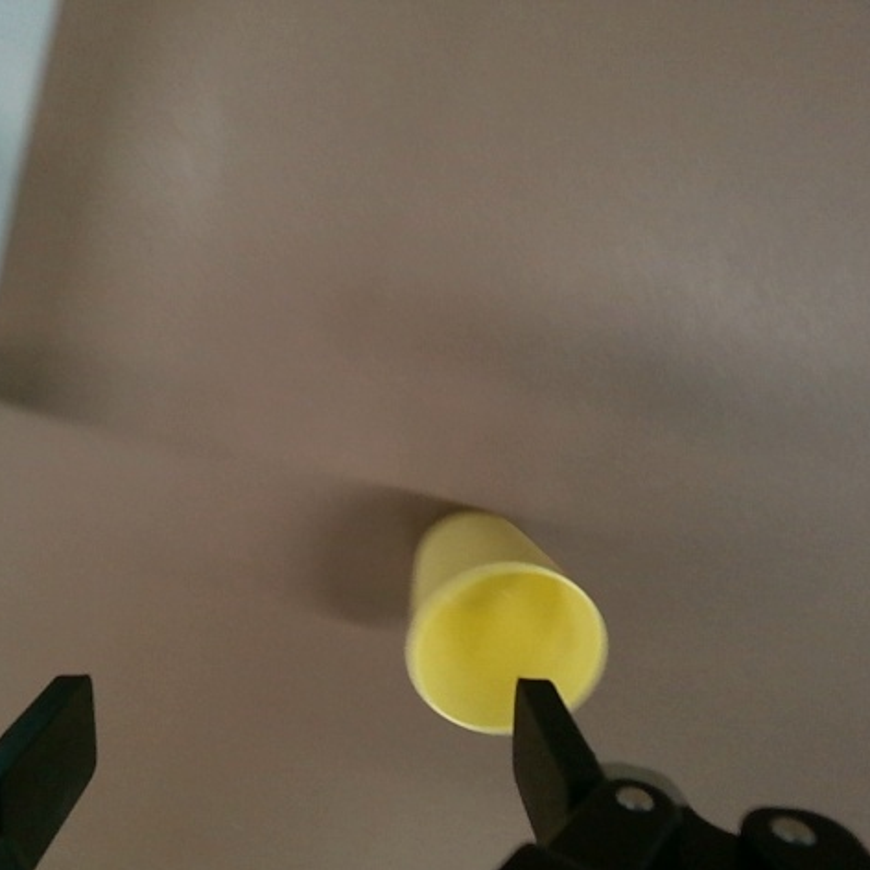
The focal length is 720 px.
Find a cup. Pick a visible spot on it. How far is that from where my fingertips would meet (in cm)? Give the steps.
Where the fingertips would meet: pixel (303, 720), depth ~ 16.4 cm
Cup: pixel (500, 618), depth ~ 34.0 cm
Forward = object depth - fingertip depth = 34.0 - 16.4 = 17.6 cm
Right of the fingertips ~ 8.3 cm
Down from the fingertips ~ 1.8 cm
Distance = sqrt(forward**2 + right**2 + down**2) = sqrt(17.6**2 + 8.3**2 + 1.8**2) = 19.5 cm
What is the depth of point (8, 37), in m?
0.260
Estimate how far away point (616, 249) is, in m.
0.315
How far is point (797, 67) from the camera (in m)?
0.294
